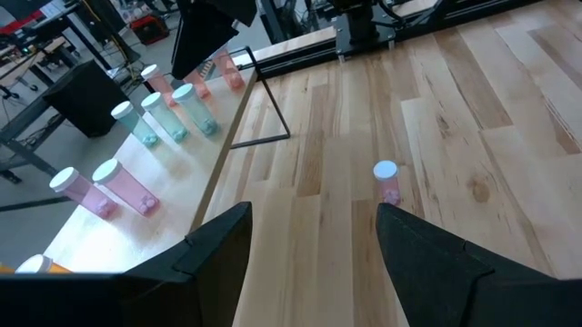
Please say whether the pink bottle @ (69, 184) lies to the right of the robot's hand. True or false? False.
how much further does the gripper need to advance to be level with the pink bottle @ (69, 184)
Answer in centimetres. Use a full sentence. The approach-axis offset between the TCP and the pink bottle @ (69, 184) is 17.5 centimetres.
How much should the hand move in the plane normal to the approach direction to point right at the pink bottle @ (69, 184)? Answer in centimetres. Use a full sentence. In the tool frame, pointing the fingers straight at the pink bottle @ (69, 184) calls for a shift of 23.8 centimetres to the left and 6.4 centimetres down.
